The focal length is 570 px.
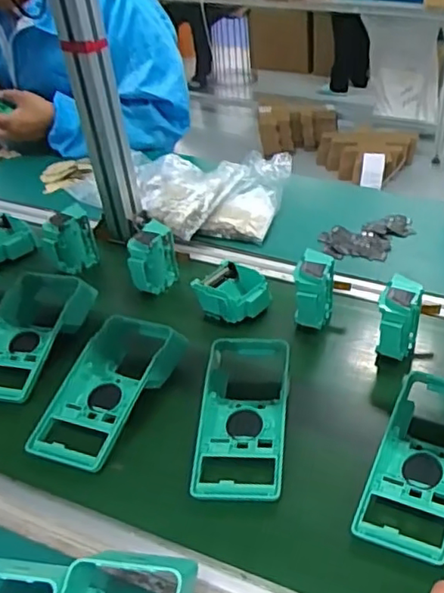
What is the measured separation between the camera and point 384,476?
0.473 meters

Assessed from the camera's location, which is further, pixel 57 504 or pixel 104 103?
pixel 104 103

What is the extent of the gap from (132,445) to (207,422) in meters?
0.077

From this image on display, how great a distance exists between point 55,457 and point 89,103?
479 millimetres

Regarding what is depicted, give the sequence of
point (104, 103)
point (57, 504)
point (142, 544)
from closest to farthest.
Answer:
1. point (142, 544)
2. point (57, 504)
3. point (104, 103)

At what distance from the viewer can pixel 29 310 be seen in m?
0.781

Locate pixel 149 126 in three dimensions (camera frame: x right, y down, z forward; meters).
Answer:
(-0.139, -0.338, 1.278)

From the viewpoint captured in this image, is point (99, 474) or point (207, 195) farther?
point (207, 195)

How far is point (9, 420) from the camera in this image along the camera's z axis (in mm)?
614

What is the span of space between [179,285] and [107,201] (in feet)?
0.616

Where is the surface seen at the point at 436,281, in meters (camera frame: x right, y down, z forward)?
(0.298, -0.018, 0.767)

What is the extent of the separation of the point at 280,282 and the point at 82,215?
29.5 centimetres

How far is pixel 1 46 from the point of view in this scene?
1.368 metres

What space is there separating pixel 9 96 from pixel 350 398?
3.328 ft

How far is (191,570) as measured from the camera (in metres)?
0.407

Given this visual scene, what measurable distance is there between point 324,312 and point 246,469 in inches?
10.11

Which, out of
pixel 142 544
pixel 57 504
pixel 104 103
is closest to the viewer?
pixel 142 544

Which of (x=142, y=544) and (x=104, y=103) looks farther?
(x=104, y=103)

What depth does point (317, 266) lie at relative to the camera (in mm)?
685

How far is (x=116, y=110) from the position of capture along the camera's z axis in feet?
2.793

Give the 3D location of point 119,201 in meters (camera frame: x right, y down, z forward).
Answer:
(-0.143, -0.131, 0.904)

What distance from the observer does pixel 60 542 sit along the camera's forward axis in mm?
485

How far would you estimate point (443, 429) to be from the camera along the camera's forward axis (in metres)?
0.556
